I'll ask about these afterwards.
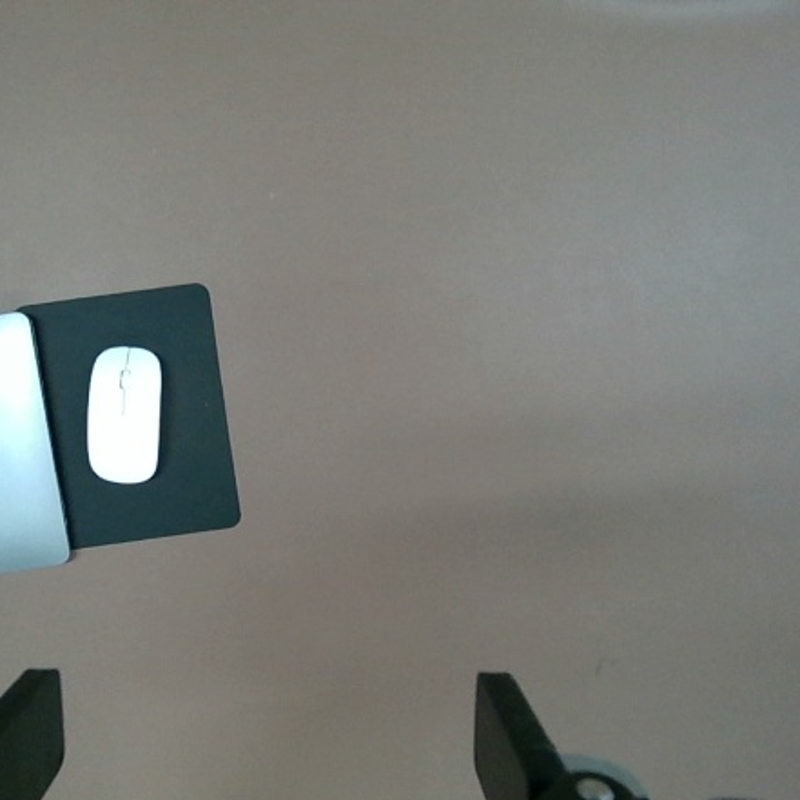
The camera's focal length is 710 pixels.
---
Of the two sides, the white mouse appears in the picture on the left.
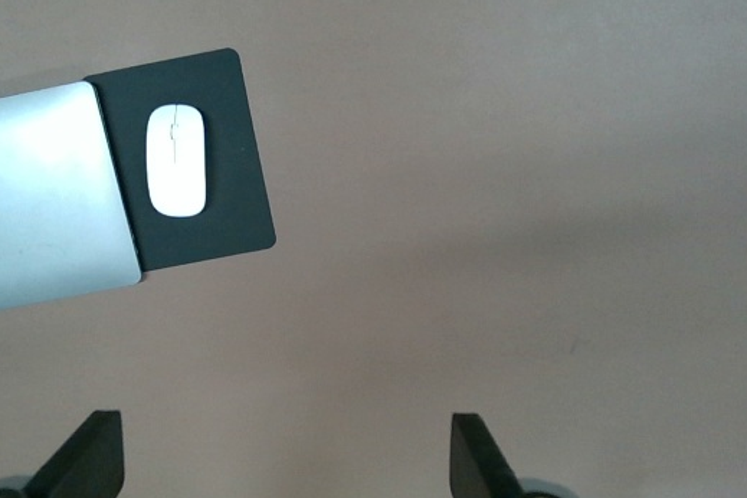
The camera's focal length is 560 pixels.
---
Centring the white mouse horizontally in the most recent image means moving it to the right.
